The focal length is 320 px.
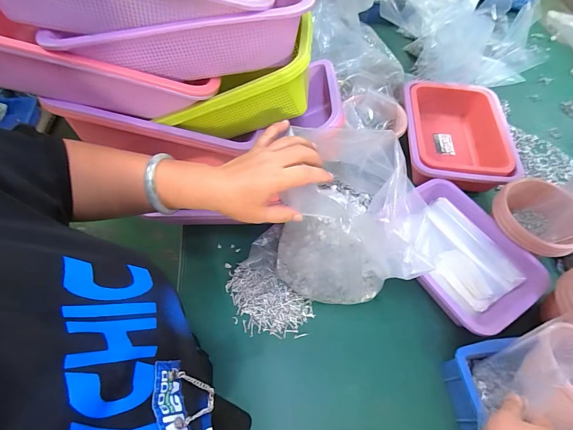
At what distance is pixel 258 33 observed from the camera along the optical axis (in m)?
0.342

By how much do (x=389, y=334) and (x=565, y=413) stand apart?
23.6cm

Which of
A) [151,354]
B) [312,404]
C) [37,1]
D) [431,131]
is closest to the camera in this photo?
[151,354]

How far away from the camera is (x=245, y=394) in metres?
0.499

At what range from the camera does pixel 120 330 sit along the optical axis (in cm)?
20.4

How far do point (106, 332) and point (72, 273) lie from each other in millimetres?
41

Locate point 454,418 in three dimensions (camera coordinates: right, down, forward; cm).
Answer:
(25.3, 30.7, 47.8)

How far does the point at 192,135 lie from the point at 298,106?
5.75 inches

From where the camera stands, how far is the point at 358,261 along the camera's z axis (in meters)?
0.531

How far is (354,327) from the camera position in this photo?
55.8 centimetres

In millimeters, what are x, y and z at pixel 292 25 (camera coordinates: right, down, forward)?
(7, -205, 344)

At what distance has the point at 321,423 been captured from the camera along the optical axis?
0.487 meters

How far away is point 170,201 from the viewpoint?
342 mm

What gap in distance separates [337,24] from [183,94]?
0.528 meters

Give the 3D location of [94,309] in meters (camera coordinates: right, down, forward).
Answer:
(-0.119, 0.058, 0.196)

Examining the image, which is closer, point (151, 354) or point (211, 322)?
point (151, 354)

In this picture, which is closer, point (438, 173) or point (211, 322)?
point (211, 322)

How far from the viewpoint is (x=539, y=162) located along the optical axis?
754 millimetres

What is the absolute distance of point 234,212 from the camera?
1.123 ft

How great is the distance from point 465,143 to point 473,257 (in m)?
0.305

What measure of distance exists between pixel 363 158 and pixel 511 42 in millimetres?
840

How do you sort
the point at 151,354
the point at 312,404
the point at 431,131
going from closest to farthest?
the point at 151,354 → the point at 312,404 → the point at 431,131

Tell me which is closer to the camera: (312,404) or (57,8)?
(57,8)
